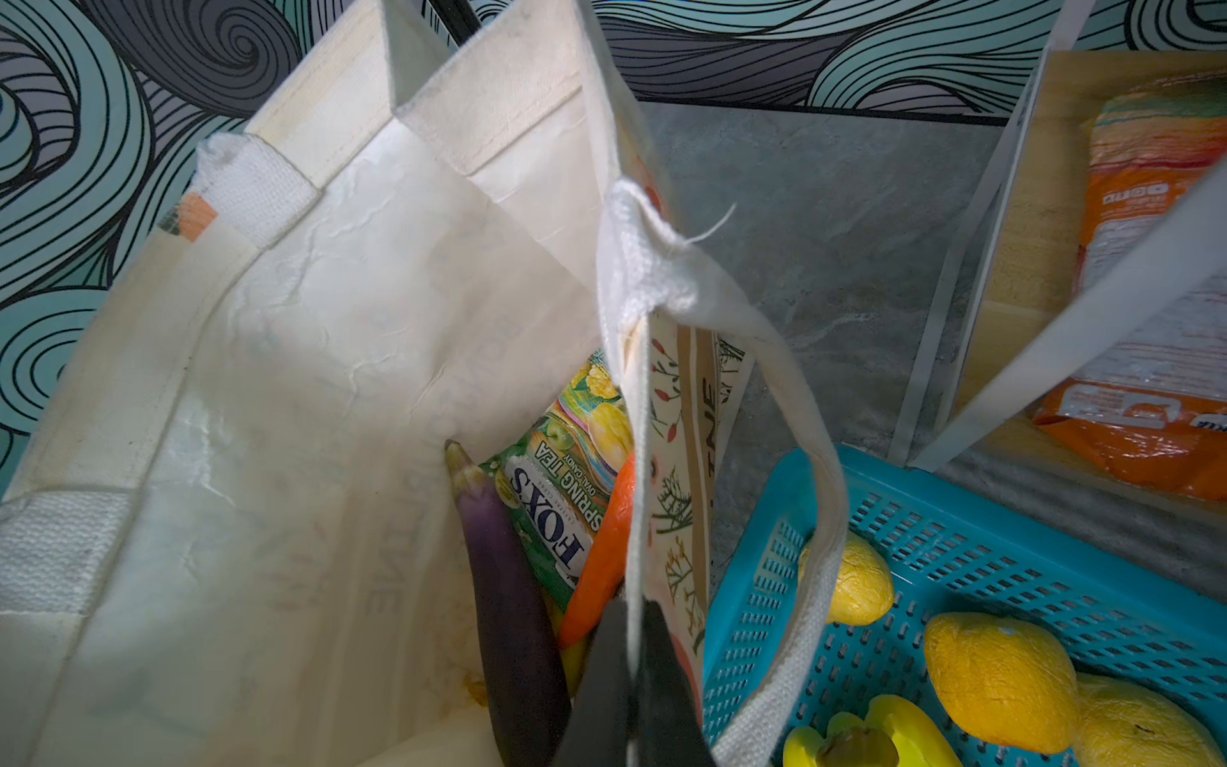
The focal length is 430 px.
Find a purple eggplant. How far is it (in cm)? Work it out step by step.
Location: (521, 664)
Opposite edges: (476, 607), (541, 596)
Span in the image = √((541 − 476)² + (607 − 596)²) = 66 px
Actual span ≈ 4.0 cm
Depth = focal length × actual span / span in the image = 430 × 4.0 / 66 = 26.1 cm
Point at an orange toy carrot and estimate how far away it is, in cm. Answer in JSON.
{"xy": [602, 573], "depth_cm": 26.5}
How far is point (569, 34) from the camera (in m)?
0.133
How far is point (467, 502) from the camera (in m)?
0.290
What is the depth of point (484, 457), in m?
0.324
